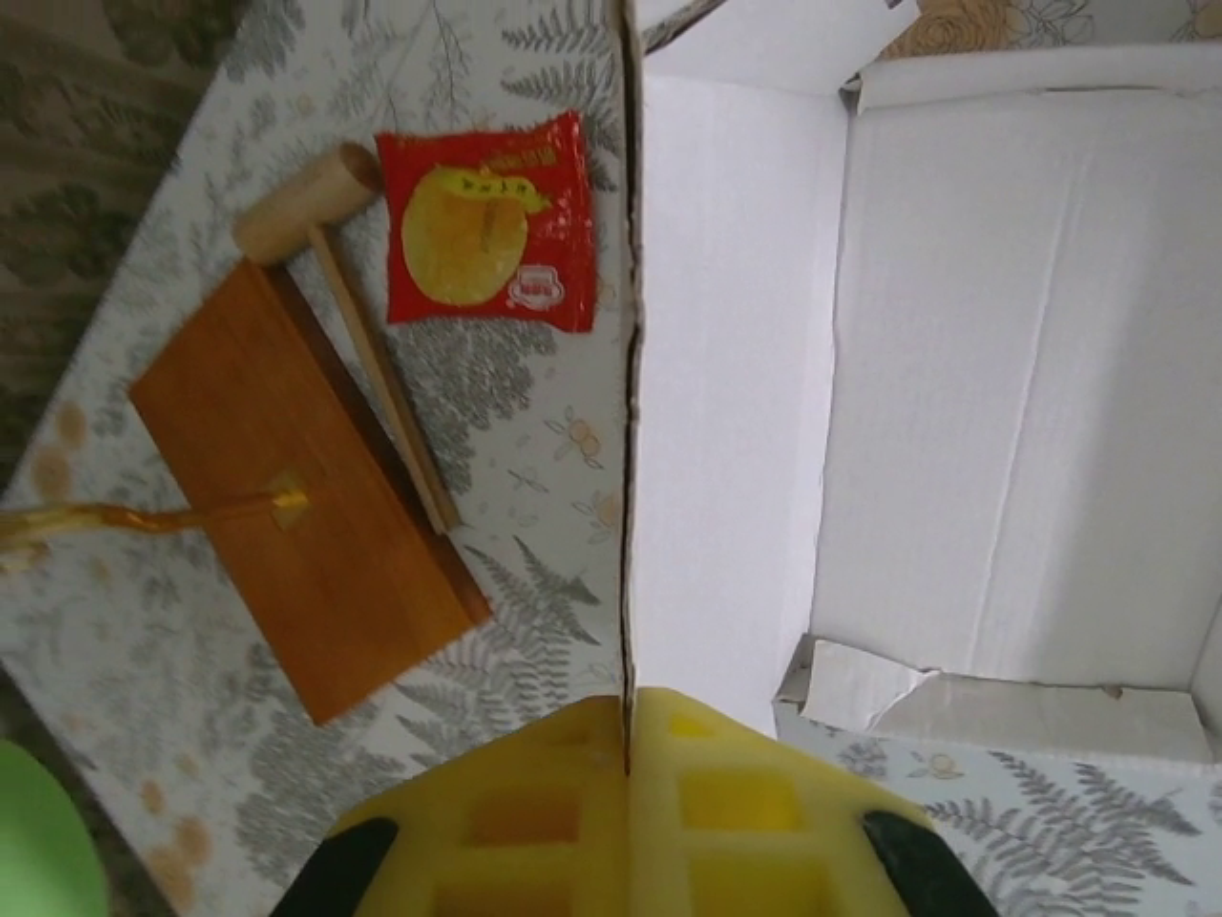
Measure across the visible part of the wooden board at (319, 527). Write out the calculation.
Actual size: about 20.6 cm
Endpoints: (193, 318), (404, 668)
Size in pixels = sqrt((404 - 193)^2 + (668 - 318)^2) = 409 px
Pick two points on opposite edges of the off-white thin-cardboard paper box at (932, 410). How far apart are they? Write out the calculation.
Actual size: about 20.8 cm
Endpoints: (923, 736), (942, 58)
Size in pixels = sqrt((942 - 923)^2 + (736 - 58)^2) = 678 px
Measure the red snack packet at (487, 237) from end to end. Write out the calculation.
Actual size: about 7.8 cm
Endpoints: (481, 133), (493, 316)
Size in pixels = sqrt((493 - 481)^2 + (316 - 133)^2) = 183 px
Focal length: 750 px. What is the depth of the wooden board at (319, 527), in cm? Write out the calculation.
Depth = focal length * actual size / size in pixels = 750 * 20.6 / 409 = 37.8 cm
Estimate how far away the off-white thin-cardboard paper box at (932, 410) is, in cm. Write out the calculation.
Depth = focal length * actual size / size in pixels = 750 * 20.8 / 678 = 23.0 cm
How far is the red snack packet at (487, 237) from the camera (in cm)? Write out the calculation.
Depth = focal length * actual size / size in pixels = 750 * 7.8 / 183 = 32.0 cm
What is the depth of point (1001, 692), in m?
0.257
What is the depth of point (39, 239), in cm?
39.2
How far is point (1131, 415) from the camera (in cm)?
21.9
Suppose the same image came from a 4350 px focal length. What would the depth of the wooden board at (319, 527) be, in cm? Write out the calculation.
Depth = focal length * actual size / size in pixels = 4350 * 20.6 / 409 = 219.1 cm
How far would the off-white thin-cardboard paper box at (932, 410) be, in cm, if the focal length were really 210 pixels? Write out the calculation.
Depth = focal length * actual size / size in pixels = 210 * 20.8 / 678 = 6.4 cm
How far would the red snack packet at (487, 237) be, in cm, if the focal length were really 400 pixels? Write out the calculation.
Depth = focal length * actual size / size in pixels = 400 * 7.8 / 183 = 17.0 cm
